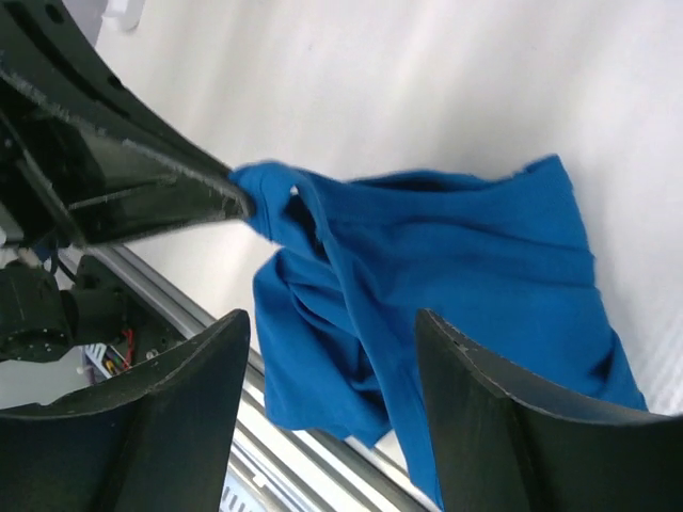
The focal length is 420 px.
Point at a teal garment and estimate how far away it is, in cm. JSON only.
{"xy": [492, 255], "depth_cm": 25.8}
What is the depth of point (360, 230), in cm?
24.8
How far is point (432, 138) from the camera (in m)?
0.31
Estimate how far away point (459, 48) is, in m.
0.31
